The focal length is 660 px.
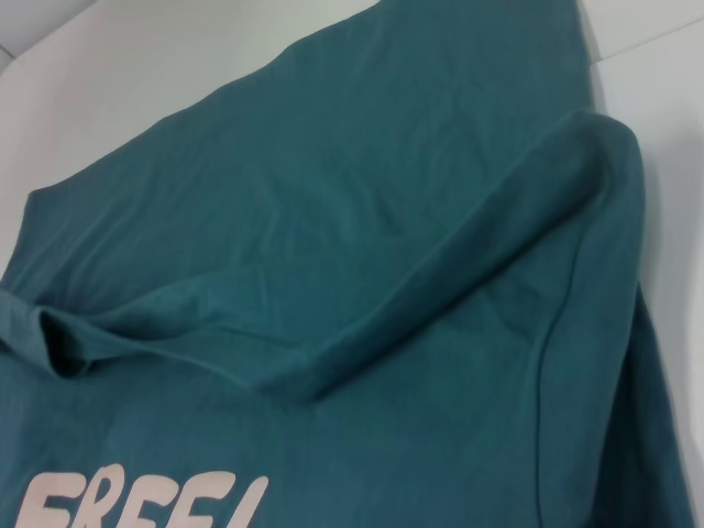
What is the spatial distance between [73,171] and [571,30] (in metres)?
0.499

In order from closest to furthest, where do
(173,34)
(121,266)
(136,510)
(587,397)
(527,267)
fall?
1. (587,397)
2. (527,267)
3. (136,510)
4. (121,266)
5. (173,34)

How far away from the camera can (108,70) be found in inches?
30.73

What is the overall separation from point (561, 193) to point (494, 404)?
93mm

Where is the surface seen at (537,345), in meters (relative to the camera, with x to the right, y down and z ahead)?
(0.069, 0.030, 0.256)

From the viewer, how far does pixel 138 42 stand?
0.777 m

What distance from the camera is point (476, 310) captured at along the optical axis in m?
0.282

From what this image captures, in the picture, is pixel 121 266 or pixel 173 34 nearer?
pixel 121 266

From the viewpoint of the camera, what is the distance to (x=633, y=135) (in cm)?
28.1

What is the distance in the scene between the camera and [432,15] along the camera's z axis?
436mm

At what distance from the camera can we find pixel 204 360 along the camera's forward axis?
0.364m

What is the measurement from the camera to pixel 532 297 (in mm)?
271

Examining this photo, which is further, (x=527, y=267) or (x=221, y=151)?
(x=221, y=151)

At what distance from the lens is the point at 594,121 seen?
28.1 cm

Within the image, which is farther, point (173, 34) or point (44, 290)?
point (173, 34)

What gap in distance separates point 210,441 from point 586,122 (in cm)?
22.7

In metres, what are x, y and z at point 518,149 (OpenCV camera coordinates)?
(0.078, -0.057, 0.324)

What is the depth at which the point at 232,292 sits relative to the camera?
1.284ft

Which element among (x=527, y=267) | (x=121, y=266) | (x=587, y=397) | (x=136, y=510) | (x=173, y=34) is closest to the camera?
(x=587, y=397)

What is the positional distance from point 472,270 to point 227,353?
0.146 meters

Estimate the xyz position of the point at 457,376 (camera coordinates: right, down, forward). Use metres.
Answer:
(0.040, 0.044, 0.268)

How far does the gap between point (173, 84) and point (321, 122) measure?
264mm

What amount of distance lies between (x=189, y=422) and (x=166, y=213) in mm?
200
